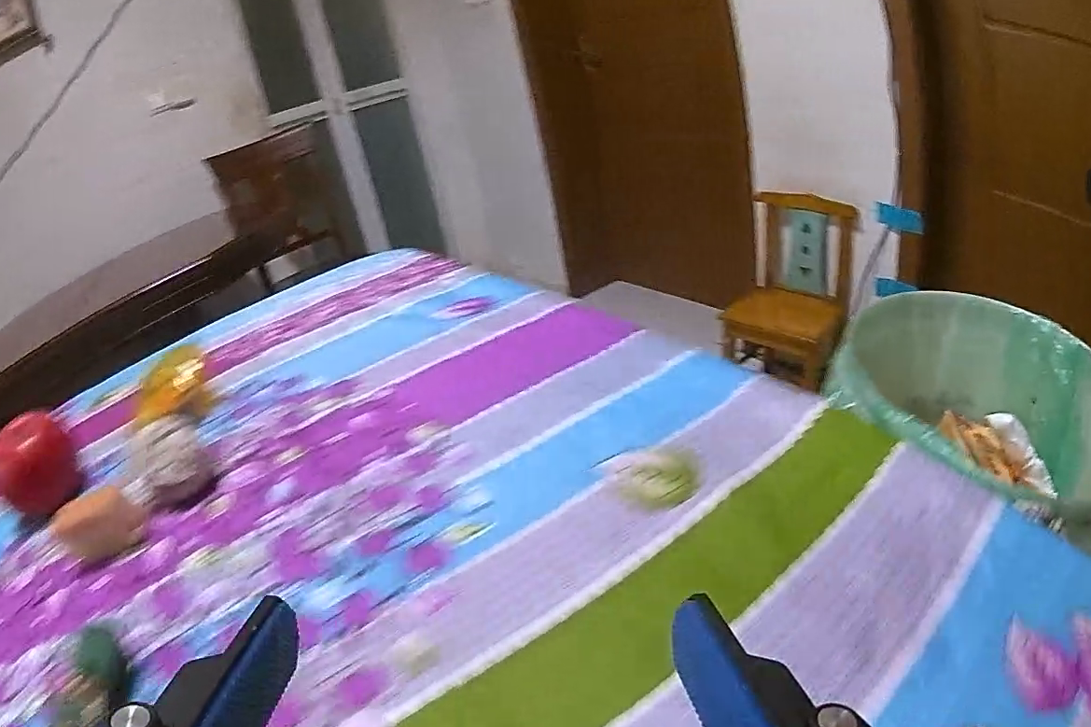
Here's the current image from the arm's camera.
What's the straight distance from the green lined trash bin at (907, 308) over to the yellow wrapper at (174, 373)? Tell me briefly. The distance is about 21.6 in.
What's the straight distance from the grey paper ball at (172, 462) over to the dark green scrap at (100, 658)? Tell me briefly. The distance is about 5.5 in.
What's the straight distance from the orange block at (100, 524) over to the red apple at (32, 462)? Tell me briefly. The distance is about 4.6 in.
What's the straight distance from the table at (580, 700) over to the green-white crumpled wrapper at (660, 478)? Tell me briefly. The distance is about 4.3 in.
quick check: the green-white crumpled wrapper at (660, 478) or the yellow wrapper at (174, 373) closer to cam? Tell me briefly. It's the green-white crumpled wrapper.
